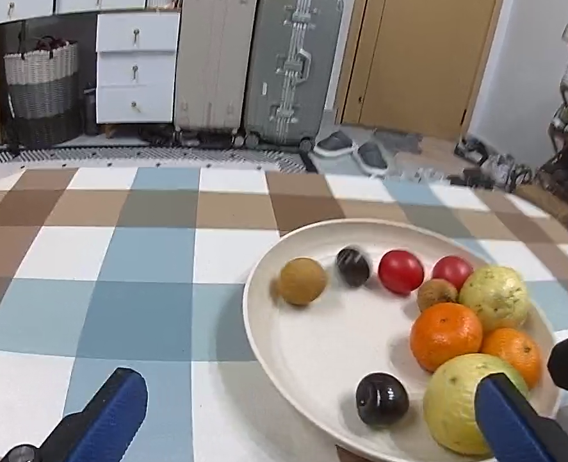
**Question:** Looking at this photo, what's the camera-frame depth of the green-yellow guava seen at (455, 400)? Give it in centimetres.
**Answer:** 14.3 cm.

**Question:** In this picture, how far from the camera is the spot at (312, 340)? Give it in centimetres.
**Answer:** 21.5 cm.

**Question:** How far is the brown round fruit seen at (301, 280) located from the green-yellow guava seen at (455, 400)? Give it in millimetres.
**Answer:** 111 mm.

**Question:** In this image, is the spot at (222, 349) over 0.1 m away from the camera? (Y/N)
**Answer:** Y.

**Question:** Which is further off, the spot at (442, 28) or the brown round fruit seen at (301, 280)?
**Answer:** The spot at (442, 28).

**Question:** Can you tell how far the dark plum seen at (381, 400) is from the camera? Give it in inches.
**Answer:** 6.3 in.

